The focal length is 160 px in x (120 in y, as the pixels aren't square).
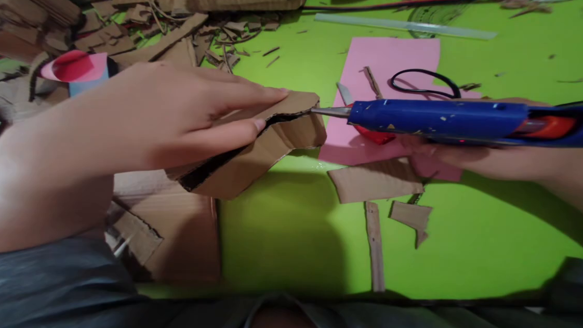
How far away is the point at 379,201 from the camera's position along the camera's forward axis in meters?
0.202

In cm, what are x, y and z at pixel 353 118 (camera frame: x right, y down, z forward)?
(3.8, -3.7, 10.7)

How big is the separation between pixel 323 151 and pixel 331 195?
0.069 metres

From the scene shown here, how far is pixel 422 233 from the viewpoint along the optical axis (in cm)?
19.9

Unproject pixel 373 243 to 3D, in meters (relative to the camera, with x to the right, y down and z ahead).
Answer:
(0.088, 0.116, 0.197)

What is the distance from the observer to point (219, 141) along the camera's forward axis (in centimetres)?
8.8

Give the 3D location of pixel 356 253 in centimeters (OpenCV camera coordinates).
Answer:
(7.0, 13.3, 19.8)

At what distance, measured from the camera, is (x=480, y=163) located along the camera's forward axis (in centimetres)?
13.0

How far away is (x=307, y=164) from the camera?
206 mm

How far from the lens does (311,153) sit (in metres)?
0.208

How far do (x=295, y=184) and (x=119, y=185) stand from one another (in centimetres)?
25.5

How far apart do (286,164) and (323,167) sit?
0.149 ft

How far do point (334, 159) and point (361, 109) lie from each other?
4.37 inches

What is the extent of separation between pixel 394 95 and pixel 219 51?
247mm

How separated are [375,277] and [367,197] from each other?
0.111 m

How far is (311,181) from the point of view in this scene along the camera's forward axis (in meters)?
0.204

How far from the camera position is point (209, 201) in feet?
0.645

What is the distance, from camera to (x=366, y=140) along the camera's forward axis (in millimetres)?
206
